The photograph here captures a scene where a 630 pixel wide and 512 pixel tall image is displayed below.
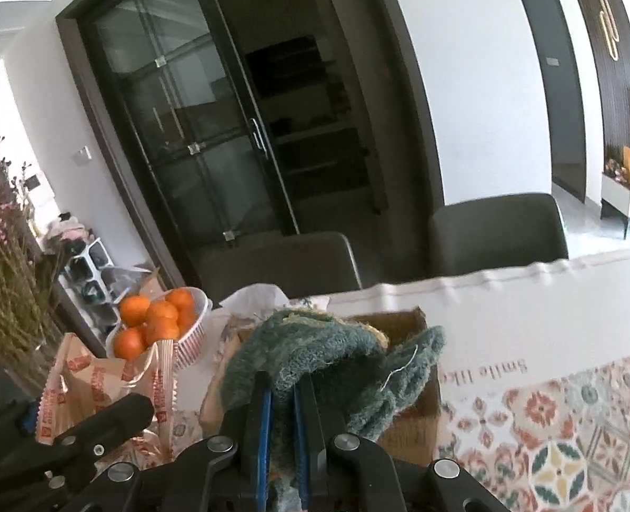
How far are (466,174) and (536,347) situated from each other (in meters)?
1.081

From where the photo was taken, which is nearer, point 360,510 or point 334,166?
point 360,510

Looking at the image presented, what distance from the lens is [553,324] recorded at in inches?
17.41

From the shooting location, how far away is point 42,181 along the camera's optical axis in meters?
1.449

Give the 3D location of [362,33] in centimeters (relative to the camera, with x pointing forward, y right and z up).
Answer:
(126.5, 25.3, 105.5)

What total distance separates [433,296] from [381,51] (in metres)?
1.259

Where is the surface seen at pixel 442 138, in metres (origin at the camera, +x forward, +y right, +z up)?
(1.256, 0.550, 0.509)

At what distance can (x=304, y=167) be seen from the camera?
10.808ft

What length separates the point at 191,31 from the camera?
3.922ft

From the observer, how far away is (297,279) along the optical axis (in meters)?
0.707

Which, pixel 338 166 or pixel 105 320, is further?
pixel 338 166

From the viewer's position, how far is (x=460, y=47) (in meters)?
1.048

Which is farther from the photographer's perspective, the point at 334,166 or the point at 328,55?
the point at 334,166

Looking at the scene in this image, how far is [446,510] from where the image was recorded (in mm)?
51

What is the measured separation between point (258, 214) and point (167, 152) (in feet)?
1.955

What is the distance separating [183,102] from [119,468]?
1.671 meters

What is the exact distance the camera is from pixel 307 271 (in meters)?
0.701

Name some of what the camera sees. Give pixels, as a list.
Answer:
- cardboard box (412, 401)
